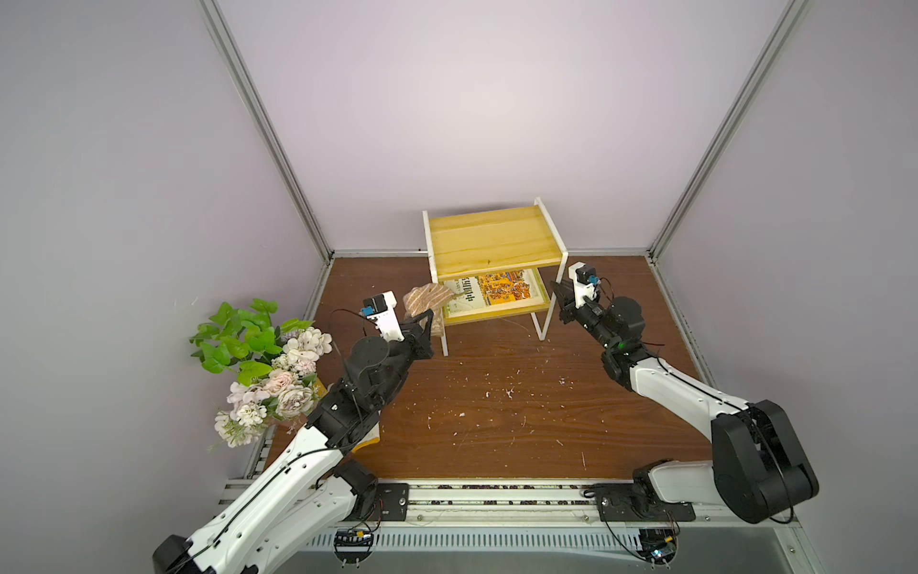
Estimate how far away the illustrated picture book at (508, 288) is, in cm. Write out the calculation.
Real span ~ 14.8 cm
Opposite edges: (480, 291), (536, 286)
Apparent span = sqrt((536 - 480)**2 + (291 - 286)**2) = 56 px
Focal length ~ 350 px
Depth = focal length * real span / apparent span = 350 * 14.8 / 56 = 92.5 cm
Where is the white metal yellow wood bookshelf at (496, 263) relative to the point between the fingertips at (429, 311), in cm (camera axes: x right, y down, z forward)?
13.9, -10.0, 4.8
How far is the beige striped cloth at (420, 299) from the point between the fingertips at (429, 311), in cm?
4.0
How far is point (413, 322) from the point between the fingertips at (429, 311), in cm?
7.2
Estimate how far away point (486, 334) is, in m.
1.039
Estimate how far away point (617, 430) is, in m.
0.853
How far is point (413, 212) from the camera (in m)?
0.827
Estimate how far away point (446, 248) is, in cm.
77.8
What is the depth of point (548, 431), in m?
0.856
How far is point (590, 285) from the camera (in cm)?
69.6
